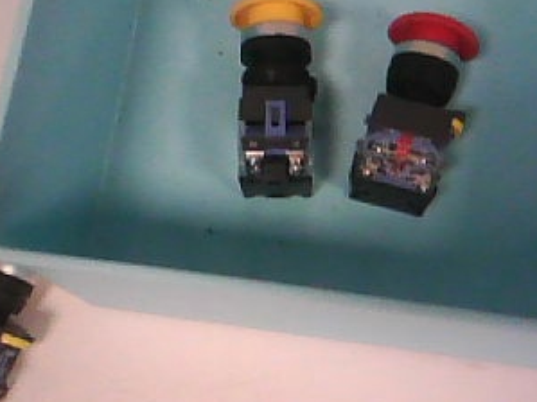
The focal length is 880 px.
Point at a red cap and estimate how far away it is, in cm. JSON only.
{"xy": [440, 29], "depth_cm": 36.9}
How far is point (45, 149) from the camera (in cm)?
31.9
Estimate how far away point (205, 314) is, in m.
0.351
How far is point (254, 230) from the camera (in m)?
0.382
